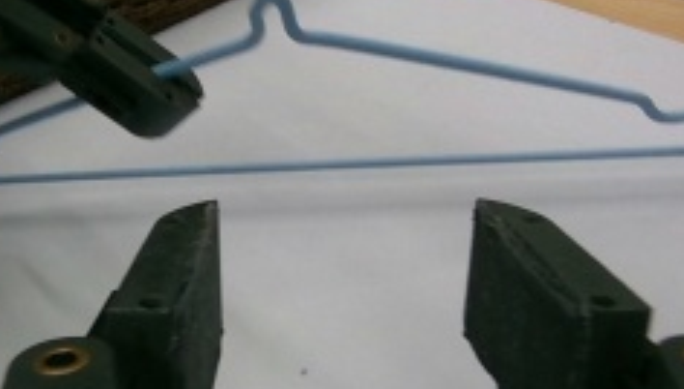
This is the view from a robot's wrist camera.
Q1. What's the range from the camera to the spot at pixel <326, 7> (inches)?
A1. Approx. 17.0 in

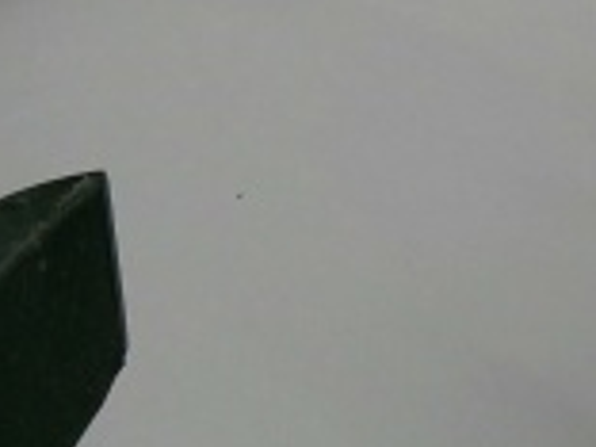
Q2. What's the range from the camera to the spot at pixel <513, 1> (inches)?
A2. Approx. 13.7 in

